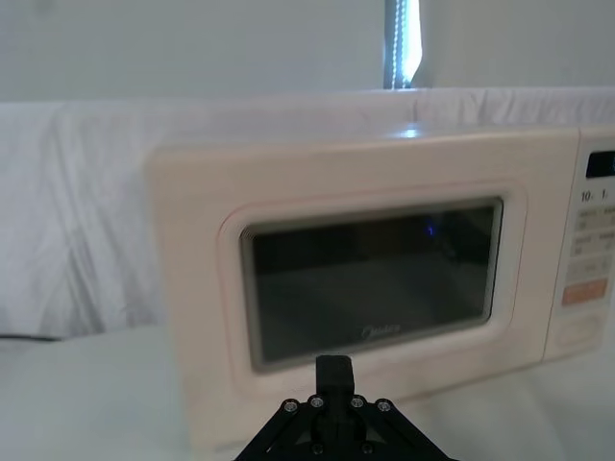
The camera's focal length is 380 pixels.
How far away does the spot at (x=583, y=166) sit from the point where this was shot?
33.5 cm

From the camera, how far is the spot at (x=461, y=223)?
32.1 cm

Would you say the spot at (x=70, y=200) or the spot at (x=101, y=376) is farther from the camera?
the spot at (x=70, y=200)

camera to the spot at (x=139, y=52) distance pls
69.9 cm

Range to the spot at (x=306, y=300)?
29.9 cm

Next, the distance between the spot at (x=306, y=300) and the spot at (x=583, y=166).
27.2 cm

